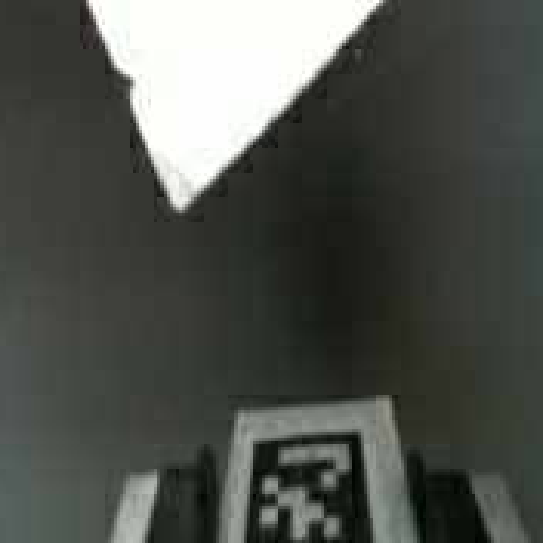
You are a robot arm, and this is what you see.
**Question:** Measure the straight-line distance from pixel (x=109, y=334) to pixel (x=273, y=263). In mm, please. Reply in plain English.
**Answer:** My estimate is 41 mm.

**Question:** So how far away from us is pixel (x=344, y=165) in this picture? In mm, please. Reply in plain English.
**Answer:** The camera is 105 mm from pixel (x=344, y=165).

**Question:** Pixel (x=273, y=263) is how far from the camera? In mm, please. Reply in plain English.
**Answer:** 111 mm from the camera.

